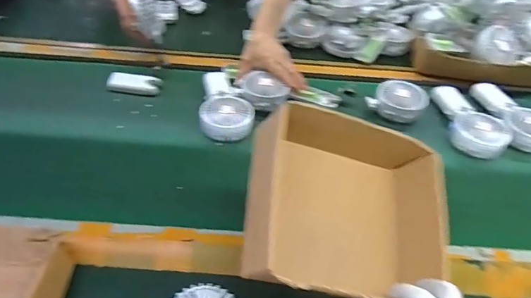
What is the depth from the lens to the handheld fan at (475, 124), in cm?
78.9
